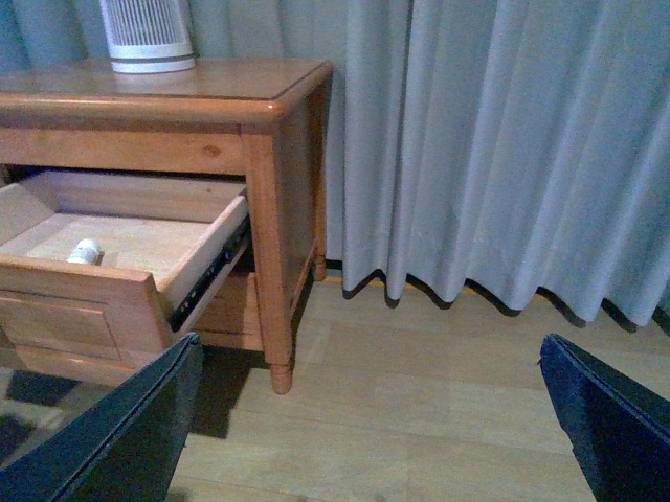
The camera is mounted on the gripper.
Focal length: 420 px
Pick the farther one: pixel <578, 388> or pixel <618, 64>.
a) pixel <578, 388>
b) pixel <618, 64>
b)
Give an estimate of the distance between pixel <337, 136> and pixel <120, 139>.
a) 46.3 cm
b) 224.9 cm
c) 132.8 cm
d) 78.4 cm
a)
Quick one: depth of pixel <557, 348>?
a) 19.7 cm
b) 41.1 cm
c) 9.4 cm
c)
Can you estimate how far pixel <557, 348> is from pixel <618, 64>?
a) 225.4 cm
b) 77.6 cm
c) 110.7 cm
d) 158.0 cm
b)
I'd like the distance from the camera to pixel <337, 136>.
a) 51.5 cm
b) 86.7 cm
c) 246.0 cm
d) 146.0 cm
b)
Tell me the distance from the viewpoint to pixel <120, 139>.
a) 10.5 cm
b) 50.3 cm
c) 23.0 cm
b)
